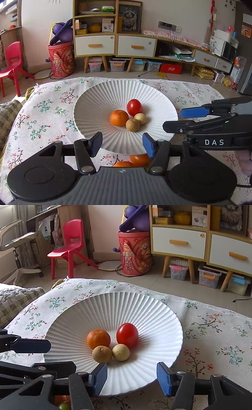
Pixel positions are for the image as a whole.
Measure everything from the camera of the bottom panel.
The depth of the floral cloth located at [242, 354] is 8.4 inches.
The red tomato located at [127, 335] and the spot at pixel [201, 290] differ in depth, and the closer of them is the red tomato located at [127, 335].
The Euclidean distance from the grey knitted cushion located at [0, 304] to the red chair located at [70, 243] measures 47.1 inches.
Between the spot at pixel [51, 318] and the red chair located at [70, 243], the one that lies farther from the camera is the red chair located at [70, 243].
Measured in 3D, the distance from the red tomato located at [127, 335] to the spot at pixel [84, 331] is 3.3 inches.
